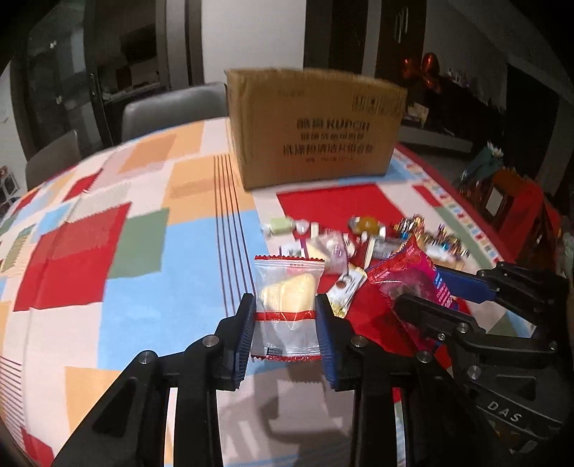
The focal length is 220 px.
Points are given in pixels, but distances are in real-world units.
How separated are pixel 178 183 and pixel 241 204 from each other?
0.125m

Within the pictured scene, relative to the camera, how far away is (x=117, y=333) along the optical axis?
0.483 ft

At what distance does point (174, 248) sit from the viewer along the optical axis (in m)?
0.218

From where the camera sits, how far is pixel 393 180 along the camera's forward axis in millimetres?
329

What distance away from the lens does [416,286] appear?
0.121m

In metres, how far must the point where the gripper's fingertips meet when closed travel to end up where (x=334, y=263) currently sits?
0.077

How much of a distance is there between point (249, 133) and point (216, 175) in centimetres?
11.7

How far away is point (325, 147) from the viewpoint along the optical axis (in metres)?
0.263

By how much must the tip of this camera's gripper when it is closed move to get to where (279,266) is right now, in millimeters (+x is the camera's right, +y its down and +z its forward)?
(-3, -21, 3)

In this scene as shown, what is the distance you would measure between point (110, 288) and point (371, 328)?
0.260m

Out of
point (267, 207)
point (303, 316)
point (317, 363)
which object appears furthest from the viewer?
point (267, 207)

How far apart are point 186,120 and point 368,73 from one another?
2382 mm

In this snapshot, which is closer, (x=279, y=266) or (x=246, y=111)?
(x=279, y=266)

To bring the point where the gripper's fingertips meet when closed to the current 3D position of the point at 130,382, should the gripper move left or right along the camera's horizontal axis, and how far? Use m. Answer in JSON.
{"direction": "left", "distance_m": 0.052}

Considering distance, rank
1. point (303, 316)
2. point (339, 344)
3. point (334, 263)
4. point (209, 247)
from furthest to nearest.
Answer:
1. point (209, 247)
2. point (334, 263)
3. point (303, 316)
4. point (339, 344)

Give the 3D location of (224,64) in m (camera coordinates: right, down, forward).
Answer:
(-0.343, -1.029, 0.915)

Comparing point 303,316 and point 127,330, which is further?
point 127,330

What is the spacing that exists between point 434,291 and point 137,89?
3637mm

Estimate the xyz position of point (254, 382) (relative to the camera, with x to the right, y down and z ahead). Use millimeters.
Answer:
(-22, 100, 137)

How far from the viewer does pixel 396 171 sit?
353 millimetres

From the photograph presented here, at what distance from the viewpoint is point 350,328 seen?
0.088 metres

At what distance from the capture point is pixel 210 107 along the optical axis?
0.548 metres

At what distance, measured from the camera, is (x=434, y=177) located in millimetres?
351

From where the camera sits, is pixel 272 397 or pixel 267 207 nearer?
pixel 272 397

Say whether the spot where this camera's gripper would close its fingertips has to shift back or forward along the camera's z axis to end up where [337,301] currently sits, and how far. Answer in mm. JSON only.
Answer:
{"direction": "forward", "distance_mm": 44}

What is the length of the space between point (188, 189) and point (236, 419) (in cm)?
29.0

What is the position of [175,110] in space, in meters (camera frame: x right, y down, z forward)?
(-0.335, -0.413, 0.528)
